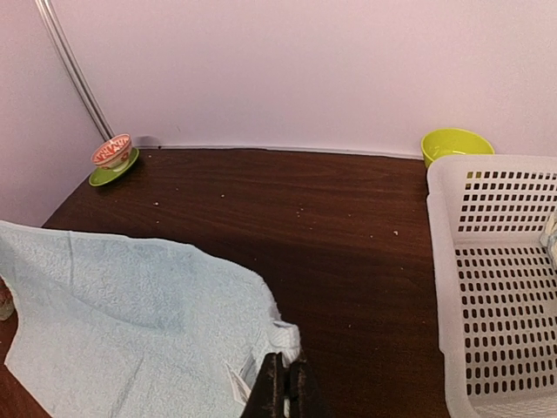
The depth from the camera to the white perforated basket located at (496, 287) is 10 inches.
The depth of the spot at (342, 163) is 19 inches.
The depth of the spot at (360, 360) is 10 inches.
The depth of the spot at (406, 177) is 17 inches.
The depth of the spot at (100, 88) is 26 inches.
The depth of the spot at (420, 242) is 13 inches.
